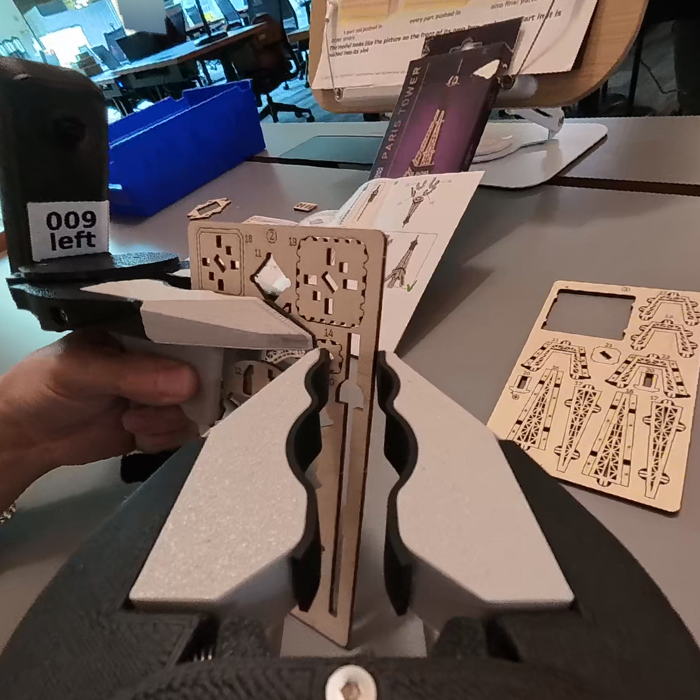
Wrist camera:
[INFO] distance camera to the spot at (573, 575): 2.5 in
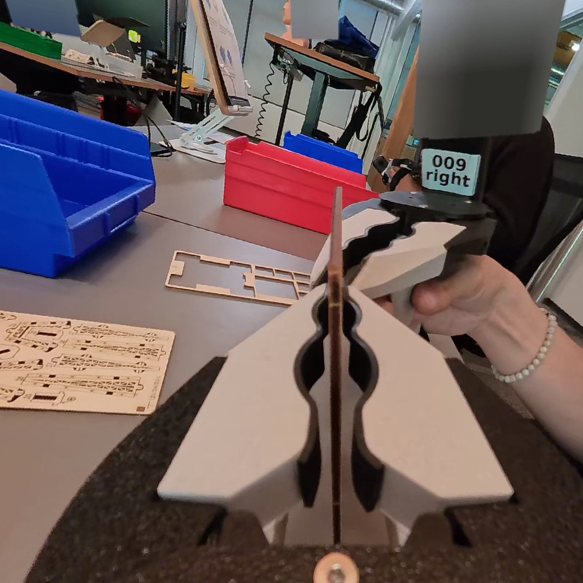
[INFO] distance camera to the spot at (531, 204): 36.1 in
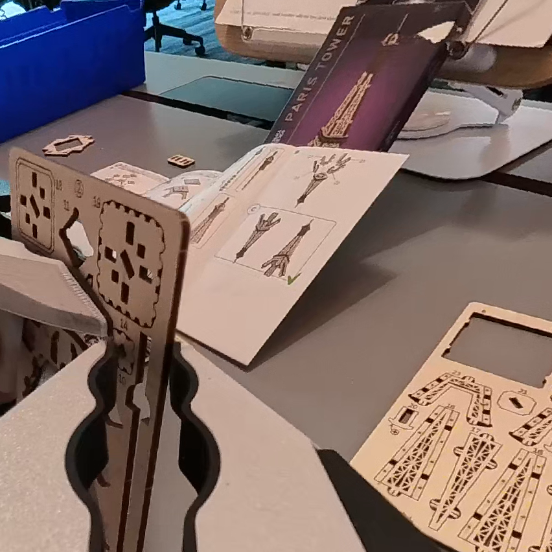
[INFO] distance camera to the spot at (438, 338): 13.0 in
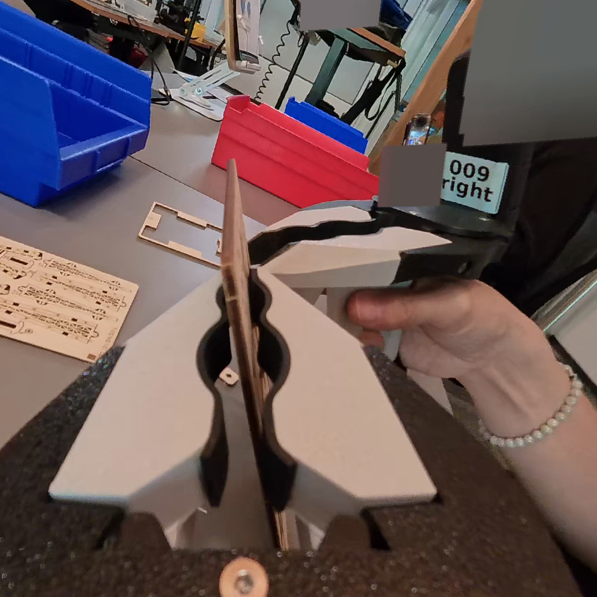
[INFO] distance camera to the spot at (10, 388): 6.9 in
